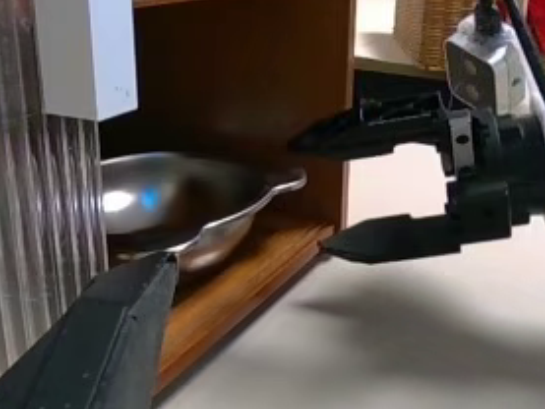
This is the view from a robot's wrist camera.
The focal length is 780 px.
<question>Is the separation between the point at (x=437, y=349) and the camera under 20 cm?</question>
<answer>No.</answer>
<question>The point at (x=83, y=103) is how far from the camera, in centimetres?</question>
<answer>22.5</answer>
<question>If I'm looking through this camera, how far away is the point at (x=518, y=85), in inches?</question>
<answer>14.3</answer>
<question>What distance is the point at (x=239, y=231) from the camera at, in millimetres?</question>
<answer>384</answer>
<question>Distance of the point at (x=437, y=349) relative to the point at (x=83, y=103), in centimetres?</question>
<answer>21.2</answer>
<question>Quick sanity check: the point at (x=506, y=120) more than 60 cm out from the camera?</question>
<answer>No.</answer>
